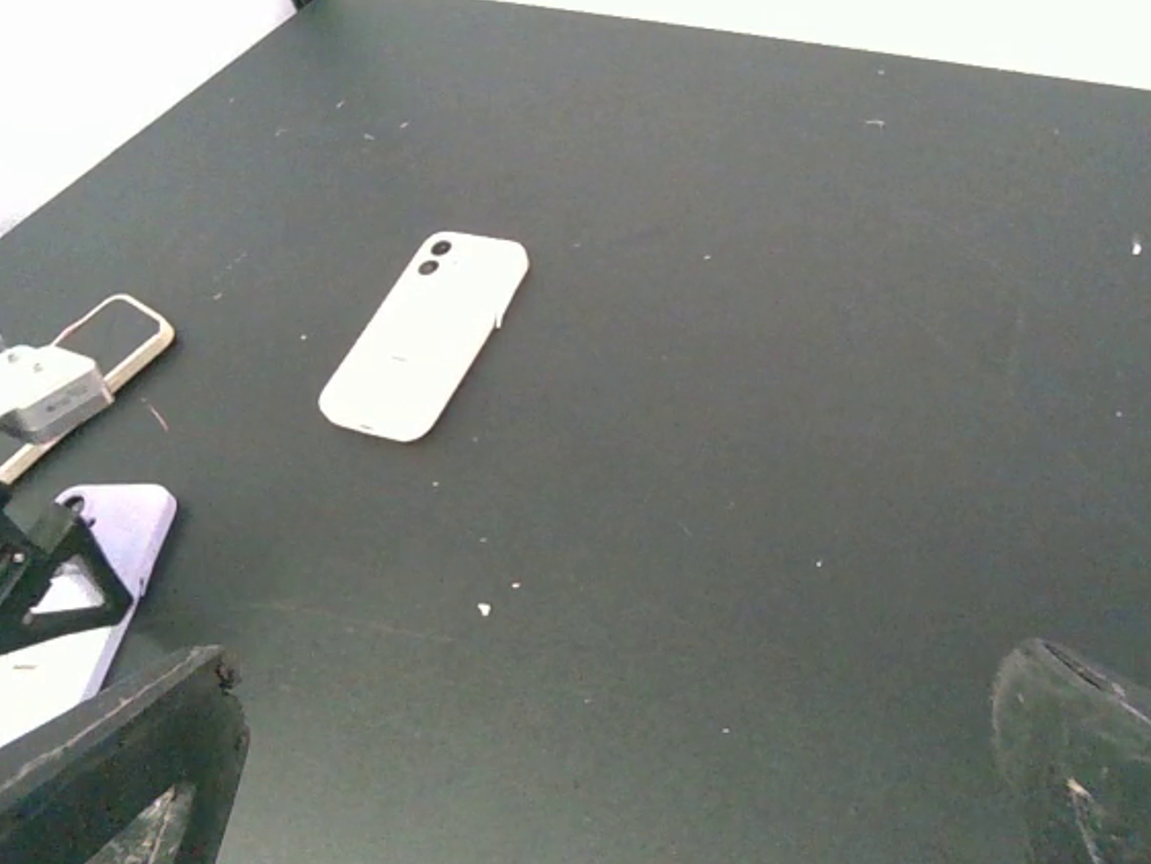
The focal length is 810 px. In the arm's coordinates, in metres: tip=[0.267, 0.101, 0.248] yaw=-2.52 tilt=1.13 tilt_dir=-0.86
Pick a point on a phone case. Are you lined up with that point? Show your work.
Phone case: at (401, 374)
Spot straight below the gripper: below the picture
Error right in the picture ≈ -0.166 m
Error up in the picture ≈ 0.268 m
Picture right, in the arm's axes = (cos(yaw), sin(yaw)) = (cos(-2.52), sin(-2.52)) = (-0.813, -0.582)
Picture up, in the arm's axes = (-sin(yaw), cos(yaw)) = (0.582, -0.813)
Move = error right · picture right + error up · picture up = -0.166 · (-0.813, -0.582) + 0.268 · (0.582, -0.813) = (0.291, -0.121) m
Target = tip + move = (0.267, 0.101) + (0.291, -0.121) = (0.558, -0.020) m
Distance to move = √(0.291² + (-0.121)²) = 0.315 m
Lined up (within 0.02 m)? 0.315 ≥ 0.02, so no
